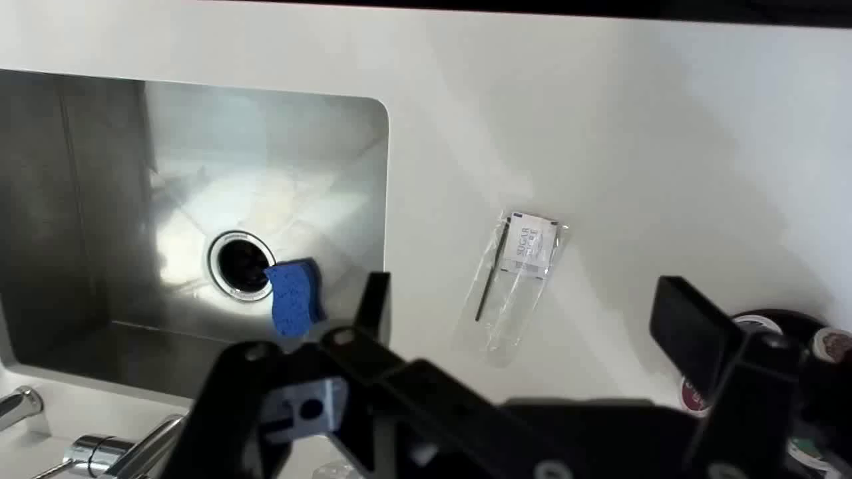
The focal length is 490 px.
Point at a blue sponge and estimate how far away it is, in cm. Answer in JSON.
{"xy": [293, 299], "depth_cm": 74.5}
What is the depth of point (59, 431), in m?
0.740
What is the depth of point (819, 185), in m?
0.417
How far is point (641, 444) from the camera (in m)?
0.085
